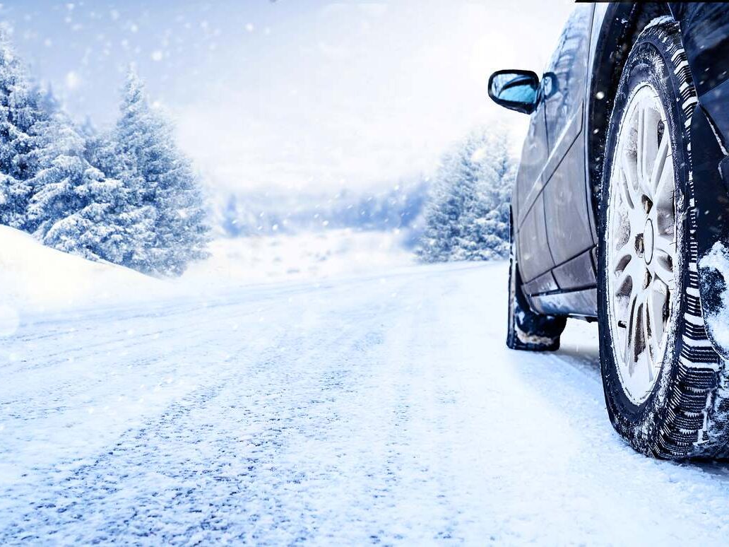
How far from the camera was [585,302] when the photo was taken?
7.19 ft

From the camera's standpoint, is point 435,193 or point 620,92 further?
point 435,193

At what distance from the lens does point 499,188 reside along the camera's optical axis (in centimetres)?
3779

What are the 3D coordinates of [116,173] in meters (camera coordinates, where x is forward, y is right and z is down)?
(25.88, -11.81, -4.76)

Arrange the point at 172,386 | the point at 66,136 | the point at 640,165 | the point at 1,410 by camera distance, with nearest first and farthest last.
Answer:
1. the point at 640,165
2. the point at 1,410
3. the point at 172,386
4. the point at 66,136

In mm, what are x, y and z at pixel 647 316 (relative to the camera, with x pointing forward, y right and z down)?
(1406, 758, 116)

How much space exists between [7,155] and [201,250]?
985cm

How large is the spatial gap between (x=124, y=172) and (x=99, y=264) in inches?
527

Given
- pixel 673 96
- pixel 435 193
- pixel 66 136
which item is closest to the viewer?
pixel 673 96

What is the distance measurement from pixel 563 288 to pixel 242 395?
4.95 ft

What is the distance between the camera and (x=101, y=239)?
78.6 ft

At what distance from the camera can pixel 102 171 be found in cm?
2576

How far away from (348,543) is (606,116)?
1.46m

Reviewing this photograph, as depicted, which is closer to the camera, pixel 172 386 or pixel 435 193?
pixel 172 386

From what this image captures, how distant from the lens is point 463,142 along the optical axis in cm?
4064

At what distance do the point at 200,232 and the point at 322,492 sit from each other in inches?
1183

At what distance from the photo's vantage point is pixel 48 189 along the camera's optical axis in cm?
2306

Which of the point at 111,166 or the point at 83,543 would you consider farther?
the point at 111,166

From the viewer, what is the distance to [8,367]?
2.66 meters

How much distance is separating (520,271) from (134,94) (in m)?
27.9

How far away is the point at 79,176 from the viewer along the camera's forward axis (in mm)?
23966

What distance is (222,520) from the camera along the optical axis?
1.07m

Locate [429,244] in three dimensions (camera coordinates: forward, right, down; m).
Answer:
(41.54, 5.06, -2.29)
